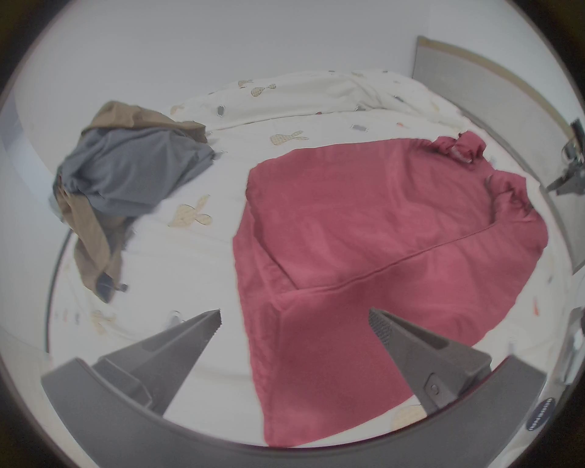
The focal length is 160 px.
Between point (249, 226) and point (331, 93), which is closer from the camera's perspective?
point (249, 226)

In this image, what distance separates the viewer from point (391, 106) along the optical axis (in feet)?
1.170

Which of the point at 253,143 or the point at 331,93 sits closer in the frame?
the point at 253,143

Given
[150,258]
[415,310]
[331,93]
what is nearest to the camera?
[415,310]

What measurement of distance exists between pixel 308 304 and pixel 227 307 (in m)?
0.085

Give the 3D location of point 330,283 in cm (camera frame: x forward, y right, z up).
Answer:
(14.0, 3.6, -4.4)

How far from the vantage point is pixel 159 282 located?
170 mm

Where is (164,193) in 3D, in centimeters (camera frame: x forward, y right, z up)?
(24.4, -24.0, 7.8)

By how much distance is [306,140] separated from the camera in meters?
0.302

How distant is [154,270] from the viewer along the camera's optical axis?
180 mm

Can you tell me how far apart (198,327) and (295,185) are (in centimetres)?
19.2

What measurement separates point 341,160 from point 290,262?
18.3 cm

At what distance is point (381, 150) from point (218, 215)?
0.955 feet

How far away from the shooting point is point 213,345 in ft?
0.423

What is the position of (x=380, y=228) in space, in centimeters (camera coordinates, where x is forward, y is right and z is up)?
(16.5, 10.0, 0.7)

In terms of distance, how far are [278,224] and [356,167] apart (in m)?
0.153

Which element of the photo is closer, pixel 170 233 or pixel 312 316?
pixel 312 316

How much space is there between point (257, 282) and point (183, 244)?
13.2cm

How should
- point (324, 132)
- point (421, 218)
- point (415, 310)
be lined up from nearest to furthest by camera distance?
point (415, 310), point (421, 218), point (324, 132)

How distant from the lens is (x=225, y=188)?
246 mm

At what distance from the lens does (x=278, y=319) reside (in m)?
0.129

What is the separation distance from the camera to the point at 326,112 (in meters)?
0.384

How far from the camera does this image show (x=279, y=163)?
0.775ft
